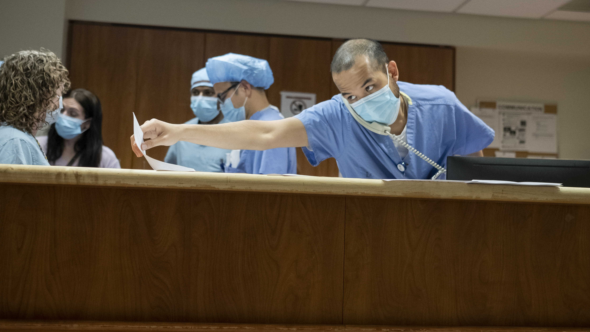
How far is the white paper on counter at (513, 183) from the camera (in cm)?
135.2
